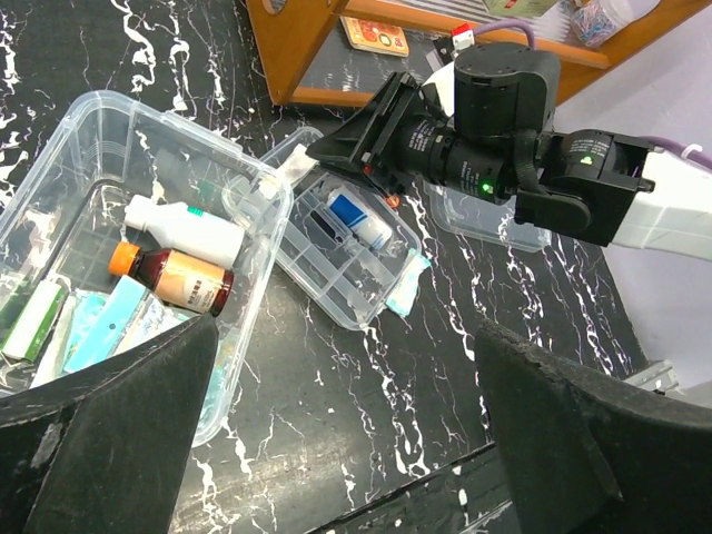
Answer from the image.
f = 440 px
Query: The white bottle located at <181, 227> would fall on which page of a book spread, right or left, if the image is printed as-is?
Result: left
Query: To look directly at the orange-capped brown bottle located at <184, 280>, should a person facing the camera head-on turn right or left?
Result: right
